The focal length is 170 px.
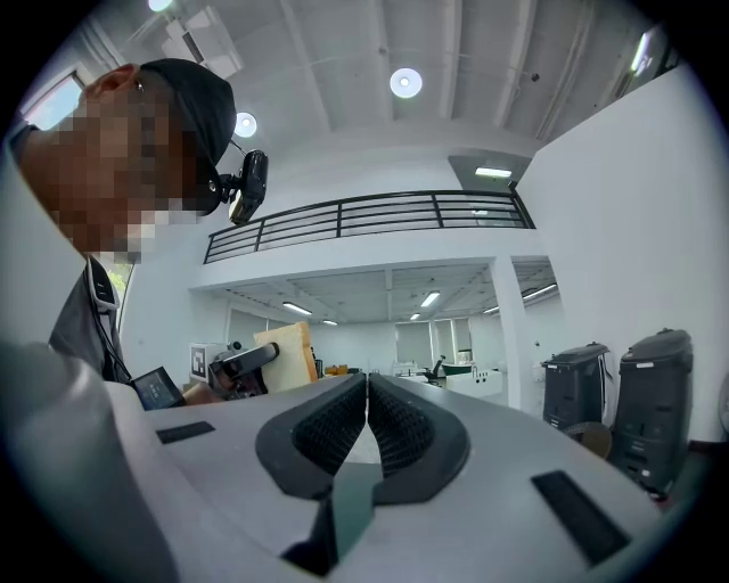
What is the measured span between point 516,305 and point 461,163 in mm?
4240

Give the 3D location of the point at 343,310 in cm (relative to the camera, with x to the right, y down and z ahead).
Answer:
(-70.1, 63.7, 543.2)

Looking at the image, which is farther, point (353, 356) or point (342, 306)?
point (353, 356)

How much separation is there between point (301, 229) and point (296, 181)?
1.473 metres

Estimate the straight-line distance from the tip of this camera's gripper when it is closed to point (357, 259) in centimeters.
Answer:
208.7

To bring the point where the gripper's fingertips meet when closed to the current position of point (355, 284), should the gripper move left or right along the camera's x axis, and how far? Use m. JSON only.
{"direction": "left", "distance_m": 0.173}

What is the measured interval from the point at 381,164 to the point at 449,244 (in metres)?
2.293

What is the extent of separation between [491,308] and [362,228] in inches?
237.25

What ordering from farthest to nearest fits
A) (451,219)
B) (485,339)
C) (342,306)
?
(485,339)
(342,306)
(451,219)

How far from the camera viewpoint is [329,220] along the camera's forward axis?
2615 mm

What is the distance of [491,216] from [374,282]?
7.717ft

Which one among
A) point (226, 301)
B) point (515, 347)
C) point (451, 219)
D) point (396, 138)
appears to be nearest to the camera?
point (515, 347)

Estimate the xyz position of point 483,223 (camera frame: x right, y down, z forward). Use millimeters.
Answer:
(1877, -1061, 2319)

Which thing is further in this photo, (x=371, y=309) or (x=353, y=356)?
(x=353, y=356)

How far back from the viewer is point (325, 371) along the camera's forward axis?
671.6 cm

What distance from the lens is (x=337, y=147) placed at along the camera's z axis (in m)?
3.045

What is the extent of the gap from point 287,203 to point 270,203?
0.476m

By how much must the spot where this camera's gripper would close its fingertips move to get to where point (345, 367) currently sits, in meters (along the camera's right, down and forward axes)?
(-0.813, 3.159, 6.690)

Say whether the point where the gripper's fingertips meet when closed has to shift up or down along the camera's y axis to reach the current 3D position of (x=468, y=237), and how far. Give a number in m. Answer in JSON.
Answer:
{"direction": "up", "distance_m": 0.753}

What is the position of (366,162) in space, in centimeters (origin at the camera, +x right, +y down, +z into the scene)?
(1.8, -266.6, 308.8)

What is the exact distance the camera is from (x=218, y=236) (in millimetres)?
3014

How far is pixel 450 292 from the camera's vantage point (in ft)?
14.035

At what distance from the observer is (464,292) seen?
3947 millimetres

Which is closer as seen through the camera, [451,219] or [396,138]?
[451,219]

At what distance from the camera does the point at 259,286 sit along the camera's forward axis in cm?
330.6

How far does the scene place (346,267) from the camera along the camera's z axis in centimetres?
213.3

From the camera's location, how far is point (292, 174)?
3269 mm
